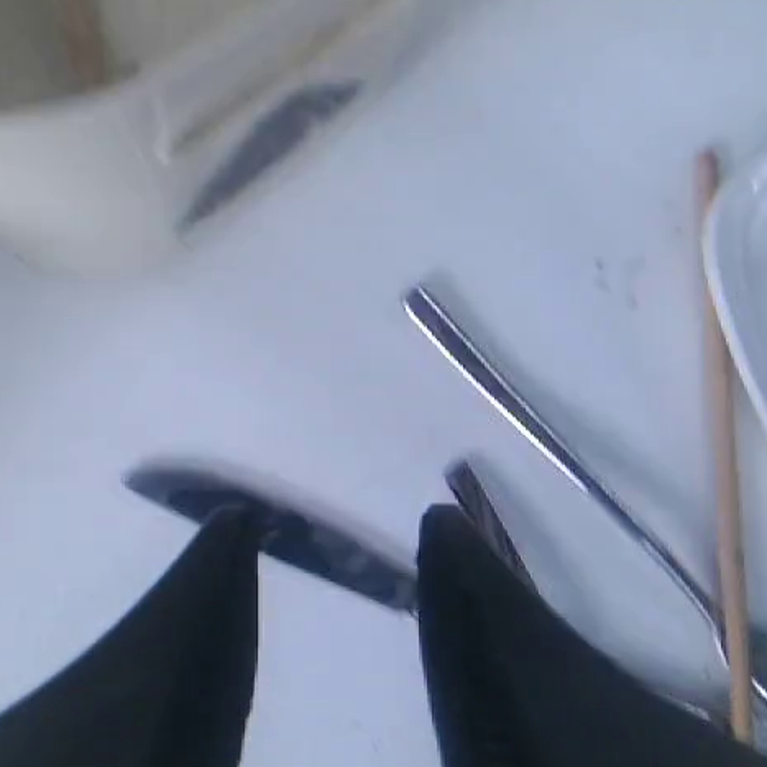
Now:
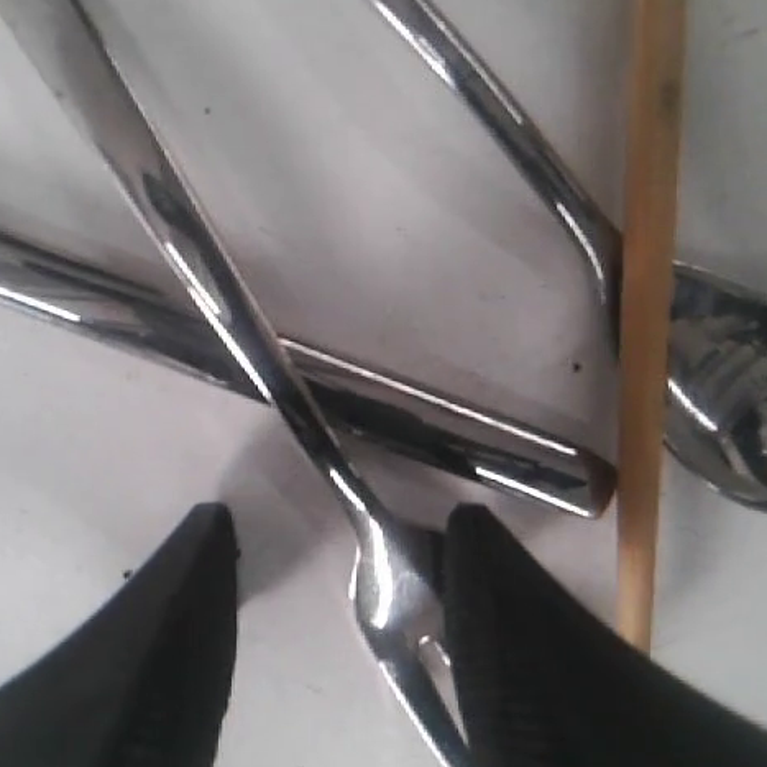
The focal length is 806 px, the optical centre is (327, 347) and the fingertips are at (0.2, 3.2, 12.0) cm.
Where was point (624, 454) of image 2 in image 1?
[734, 712]
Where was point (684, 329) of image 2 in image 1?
[758, 657]
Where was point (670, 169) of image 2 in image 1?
[742, 586]
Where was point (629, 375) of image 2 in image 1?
[734, 677]
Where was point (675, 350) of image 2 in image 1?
[754, 667]
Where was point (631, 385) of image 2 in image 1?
[735, 682]
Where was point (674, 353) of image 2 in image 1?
[754, 668]
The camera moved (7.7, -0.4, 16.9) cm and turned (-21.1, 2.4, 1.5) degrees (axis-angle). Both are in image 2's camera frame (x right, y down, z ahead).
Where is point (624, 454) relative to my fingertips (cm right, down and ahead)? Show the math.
In image 1: (734, 712)
Lens distortion: too large to triangulate
Depth by eye ≈ 12.1 cm
Right of the camera = (x - centre x) × depth / focal length = (624 - 327) × 12.1 / 806 = 4.5 cm
Down from the camera = (y - centre y) × depth / focal length = (454 - 347) × 12.1 / 806 = 1.6 cm
From the fingertips = (right, down, depth) - fingertips = (4.5, 1.6, 12.1) - (0.2, 3.2, 12.0) = (4.3, -1.6, 0.1) cm
Is that point where the fingertips would close? maybe
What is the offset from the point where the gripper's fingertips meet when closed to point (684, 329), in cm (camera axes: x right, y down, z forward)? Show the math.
In image 1: (758, 657)
Lens distortion: small
Without the rotation = (758, 657) rotated by (21.1, -2.4, -1.5) degrees = (693, 333)
Shift in x = 693 - 684 = 9 px, too small to triangulate
Depth by eye ≈ 11.1 cm
Right of the camera = (x - centre x) × depth / focal length = (684 - 327) × 11.1 / 806 = 4.9 cm
Down from the camera = (y - centre y) × depth / focal length = (329 - 347) × 11.1 / 806 = -0.2 cm
From the fingertips = (right, down, depth) - fingertips = (4.9, -0.2, 11.1) - (0.2, 3.2, 12.0) = (4.7, -3.4, -0.9) cm
Is that point where the fingertips would close? no
